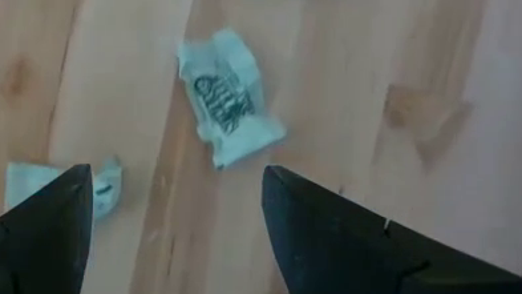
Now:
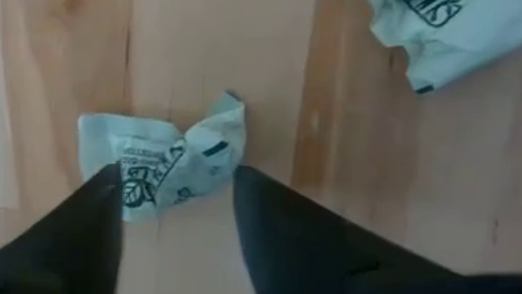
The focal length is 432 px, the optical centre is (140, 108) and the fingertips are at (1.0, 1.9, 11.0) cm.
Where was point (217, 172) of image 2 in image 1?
[102, 207]
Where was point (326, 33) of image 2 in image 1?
[173, 129]
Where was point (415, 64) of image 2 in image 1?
[216, 153]
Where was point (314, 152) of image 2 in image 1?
[160, 200]
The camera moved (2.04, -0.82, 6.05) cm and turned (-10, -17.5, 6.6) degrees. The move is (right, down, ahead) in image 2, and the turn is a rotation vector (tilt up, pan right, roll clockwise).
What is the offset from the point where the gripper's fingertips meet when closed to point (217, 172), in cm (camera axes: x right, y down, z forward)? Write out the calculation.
In image 1: (102, 207)
Lens distortion: small
Corrected for the turn = (102, 207) rotated by (10, 17.5, -6.6) degrees = (242, 127)
Shift in y = 127 - 172 = -45 px
Pixels from centre = 127 - 108 = 19 px
Depth = (focal length × move down - pixels from centre × move ahead) / shift = (432 × (-0.82) - 19 × 6.05) / (-45) = (-354.24 - 114.95) / (-45) = -469.19 / (-45) = 10.4 cm
Right of the camera = (x - centre x) × depth / focal length = (217 - 140) × 10.4 / 432 = 1.9 cm
Down from the camera = (y - centre y) × depth / focal length = (172 - 108) × 10.4 / 432 = 1.5 cm
From the fingertips = (right, down, depth) - fingertips = (1.9, 1.5, 10.4) - (1.0, 1.9, 11.0) = (0.9, -0.4, -0.6) cm
Would closing now pinch that exact spot? yes
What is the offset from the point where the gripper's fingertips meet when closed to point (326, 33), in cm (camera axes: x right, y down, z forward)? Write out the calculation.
In image 1: (173, 129)
Lens distortion: small, but the point shifts too little to triangulate reliably
Depth ≈ 10.4 cm
Right of the camera = (x - centre x) × depth / focal length = (326 - 140) × 10.4 / 432 = 4.5 cm
Down from the camera = (y - centre y) × depth / focal length = (33 - 108) × 10.4 / 432 = -1.8 cm
From the fingertips = (right, down, depth) - fingertips = (4.5, -1.8, 10.4) - (1.0, 1.9, 11.0) = (3.5, -3.7, -0.6) cm
Would closing now pinch that exact spot? no
